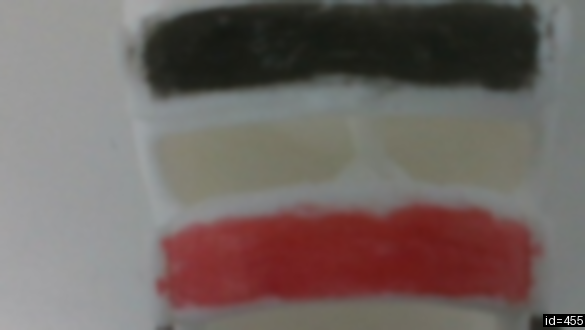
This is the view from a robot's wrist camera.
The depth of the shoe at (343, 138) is 7.9 centimetres.
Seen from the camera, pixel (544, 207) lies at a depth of 15.4 centimetres.
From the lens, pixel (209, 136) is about 8.7 centimetres away.
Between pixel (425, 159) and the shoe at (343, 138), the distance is 1.0 centimetres.
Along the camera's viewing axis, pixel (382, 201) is 7.7 centimetres out.
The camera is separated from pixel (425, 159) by 8.1 centimetres.
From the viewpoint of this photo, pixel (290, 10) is 7.8 centimetres away.
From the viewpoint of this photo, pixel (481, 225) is 7.9 centimetres away.
